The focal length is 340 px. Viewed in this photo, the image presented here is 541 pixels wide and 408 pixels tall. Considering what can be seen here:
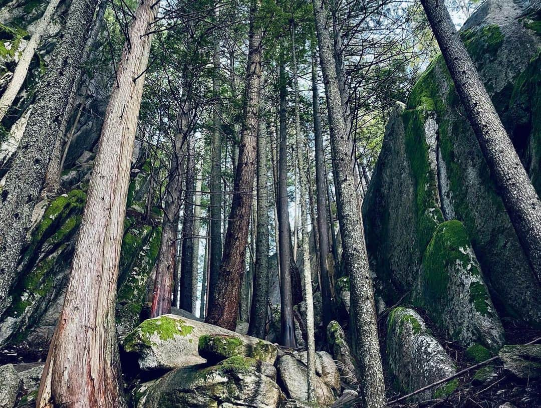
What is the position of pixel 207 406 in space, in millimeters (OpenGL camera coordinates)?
(-848, -2727, -4555)

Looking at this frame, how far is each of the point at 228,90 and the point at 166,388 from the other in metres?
10.7

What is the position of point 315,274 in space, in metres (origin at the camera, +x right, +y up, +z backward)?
(2.64, -4.14, -19.88)

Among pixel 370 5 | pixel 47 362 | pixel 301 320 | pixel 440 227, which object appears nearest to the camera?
pixel 47 362

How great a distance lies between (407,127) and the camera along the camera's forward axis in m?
9.26

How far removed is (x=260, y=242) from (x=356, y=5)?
735cm

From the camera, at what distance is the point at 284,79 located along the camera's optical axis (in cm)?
1191

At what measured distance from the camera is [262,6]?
32.3ft

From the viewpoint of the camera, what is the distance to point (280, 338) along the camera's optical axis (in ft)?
31.8

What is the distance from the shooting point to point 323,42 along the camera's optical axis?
274 inches

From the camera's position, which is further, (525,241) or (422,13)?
(422,13)

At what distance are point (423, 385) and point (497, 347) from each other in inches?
46.7

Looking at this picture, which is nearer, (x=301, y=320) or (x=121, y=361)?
(x=121, y=361)

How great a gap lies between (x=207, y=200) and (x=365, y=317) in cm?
2037

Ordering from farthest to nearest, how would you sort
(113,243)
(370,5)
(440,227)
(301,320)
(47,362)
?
(301,320) > (370,5) > (440,227) > (113,243) > (47,362)

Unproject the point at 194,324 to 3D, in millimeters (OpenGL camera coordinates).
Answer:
(-1504, -2362, -6648)

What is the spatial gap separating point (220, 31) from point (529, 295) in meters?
10.1

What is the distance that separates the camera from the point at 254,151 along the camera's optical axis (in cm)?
983

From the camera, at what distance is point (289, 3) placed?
1000 cm

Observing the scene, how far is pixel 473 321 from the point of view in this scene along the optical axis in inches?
209

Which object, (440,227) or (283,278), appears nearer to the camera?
(440,227)

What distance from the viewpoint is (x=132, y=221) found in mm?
12844

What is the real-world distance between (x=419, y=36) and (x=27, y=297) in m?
13.9
